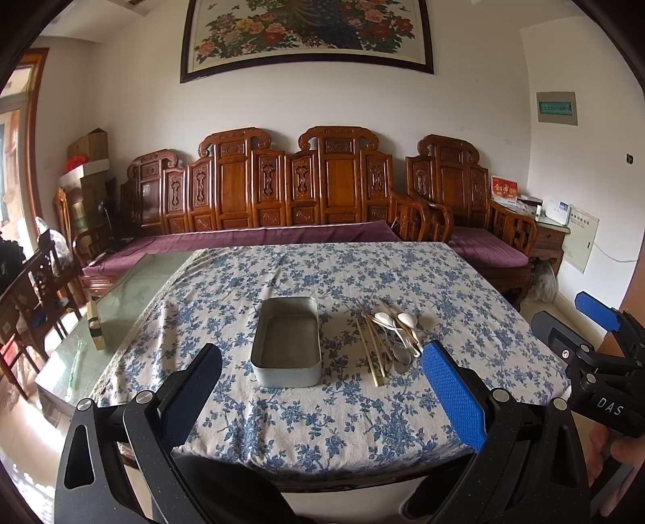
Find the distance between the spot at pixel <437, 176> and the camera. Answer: The camera sees the spot at pixel <437, 176> at a depth of 1.502 meters.
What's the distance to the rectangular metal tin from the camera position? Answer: The rectangular metal tin sits 0.502 meters from the camera.
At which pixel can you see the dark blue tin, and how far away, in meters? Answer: I don't see any dark blue tin in this image.
